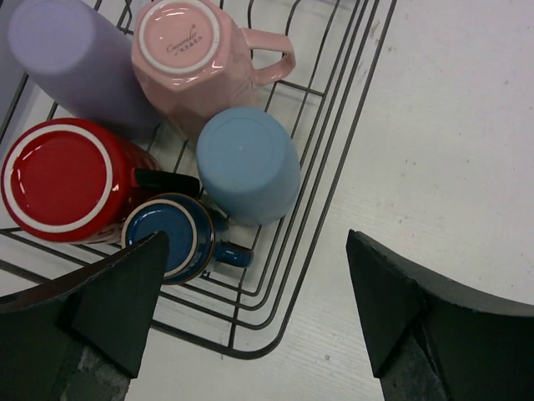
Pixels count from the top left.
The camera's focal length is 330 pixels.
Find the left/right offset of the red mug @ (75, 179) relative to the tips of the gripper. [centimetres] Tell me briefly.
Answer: Roughly 11.5 centimetres left.
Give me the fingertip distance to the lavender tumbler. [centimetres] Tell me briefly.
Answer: My estimate: 16.5 centimetres.
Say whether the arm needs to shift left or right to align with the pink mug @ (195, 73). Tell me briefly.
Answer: Left.
